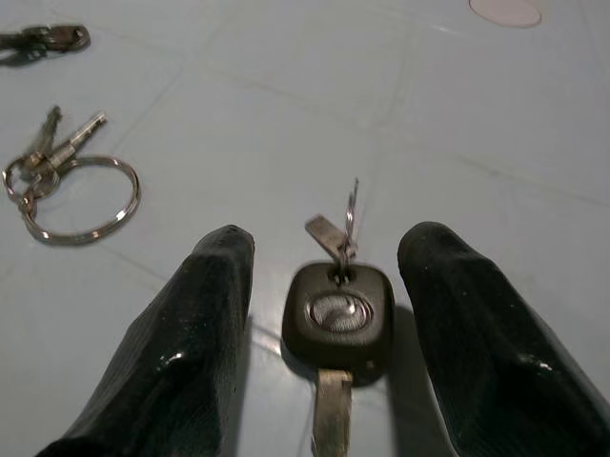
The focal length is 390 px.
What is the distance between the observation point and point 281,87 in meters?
0.194

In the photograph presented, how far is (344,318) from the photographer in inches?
4.23

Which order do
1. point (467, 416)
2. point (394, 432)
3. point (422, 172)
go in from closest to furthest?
point (467, 416) < point (394, 432) < point (422, 172)

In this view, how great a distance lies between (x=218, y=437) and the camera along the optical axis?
0.234 feet

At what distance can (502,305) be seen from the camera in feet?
0.210

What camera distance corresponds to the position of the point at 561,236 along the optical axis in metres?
0.146

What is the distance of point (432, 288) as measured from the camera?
0.269 ft

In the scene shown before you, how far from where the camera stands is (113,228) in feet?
0.456

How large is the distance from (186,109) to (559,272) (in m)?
0.167

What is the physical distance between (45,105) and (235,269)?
0.509 feet

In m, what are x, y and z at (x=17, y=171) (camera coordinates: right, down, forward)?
(-0.114, -0.021, 0.153)

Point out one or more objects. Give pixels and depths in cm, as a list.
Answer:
- black-headed car key (338, 319): 10.7 cm

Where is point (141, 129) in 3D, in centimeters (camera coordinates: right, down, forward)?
(-7.2, -4.2, 17.0)

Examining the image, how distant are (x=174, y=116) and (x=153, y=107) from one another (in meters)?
0.013

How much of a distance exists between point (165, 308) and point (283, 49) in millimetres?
187

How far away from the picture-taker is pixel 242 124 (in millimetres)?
176

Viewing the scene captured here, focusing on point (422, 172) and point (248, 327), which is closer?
point (248, 327)

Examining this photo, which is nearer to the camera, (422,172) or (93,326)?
(93,326)
